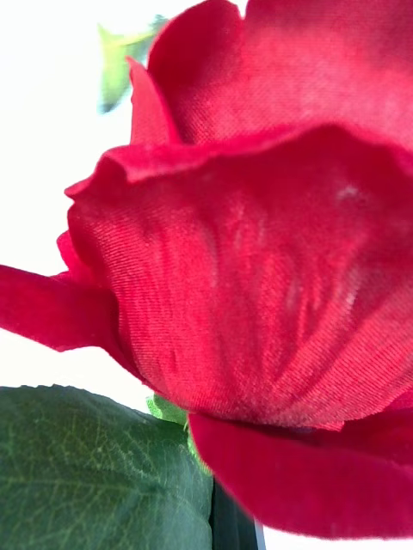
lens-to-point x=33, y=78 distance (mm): 203
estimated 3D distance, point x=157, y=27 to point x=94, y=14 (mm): 40
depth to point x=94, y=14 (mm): 209
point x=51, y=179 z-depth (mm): 205
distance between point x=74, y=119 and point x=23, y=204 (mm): 61
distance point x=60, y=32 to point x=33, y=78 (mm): 34
